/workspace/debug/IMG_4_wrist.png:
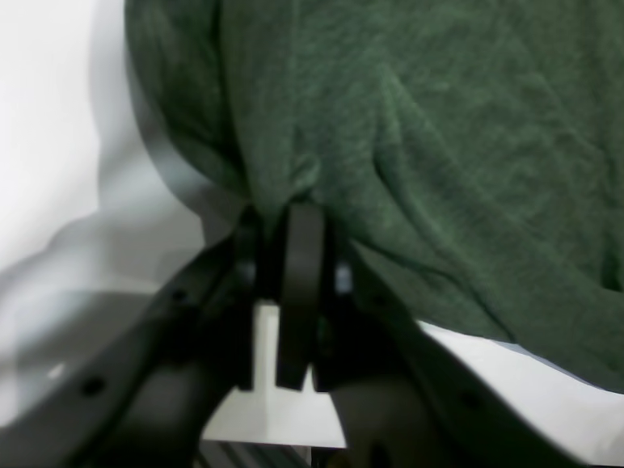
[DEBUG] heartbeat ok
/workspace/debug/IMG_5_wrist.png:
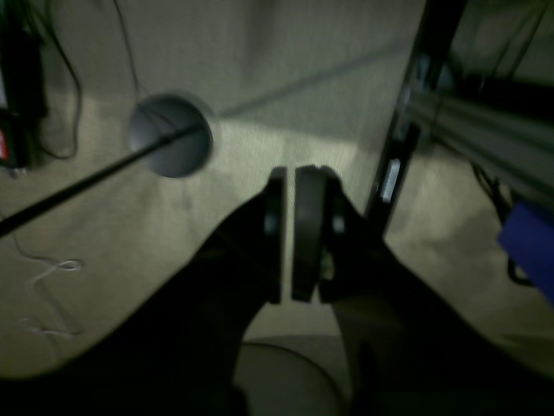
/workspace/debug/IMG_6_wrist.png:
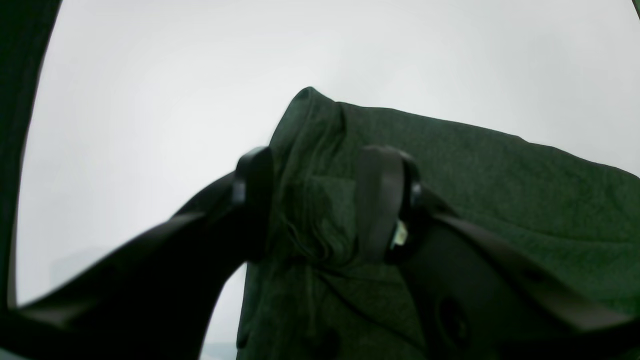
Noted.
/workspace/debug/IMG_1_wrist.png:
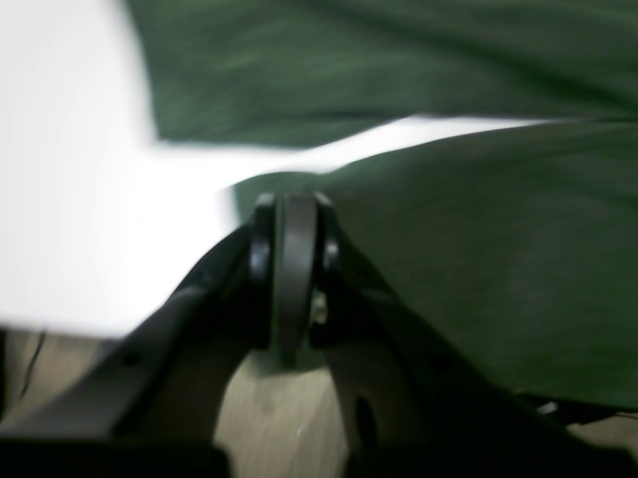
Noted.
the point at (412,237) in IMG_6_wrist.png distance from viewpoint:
0.09 m
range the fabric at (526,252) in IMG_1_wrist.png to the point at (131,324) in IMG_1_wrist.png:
0.17 m
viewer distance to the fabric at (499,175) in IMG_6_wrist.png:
0.20 m
